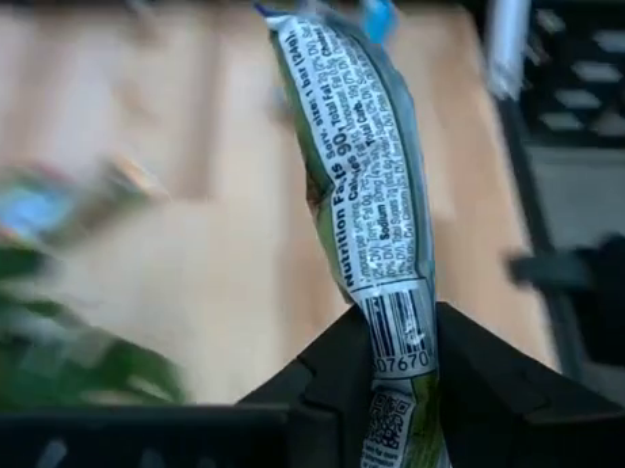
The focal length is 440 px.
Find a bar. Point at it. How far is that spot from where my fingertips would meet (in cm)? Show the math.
Where the fingertips would meet: at (403, 325), depth ≈ 11.0 cm
Bar: at (397, 356), depth ≈ 8.8 cm
Forward = object depth − fingertip depth = 8.8 − 11.0 = -2.2 cm
Right of the fingertips ≈ -0.3 cm
Down from the fingertips ≈ 0.2 cm
Total distance = √(forward² + right² + down²) = √((-2.2)² + (-0.3)² + 0.2²) = 2.2 cm
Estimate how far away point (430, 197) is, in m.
0.34
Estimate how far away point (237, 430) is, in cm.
3.4
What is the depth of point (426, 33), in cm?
40.7
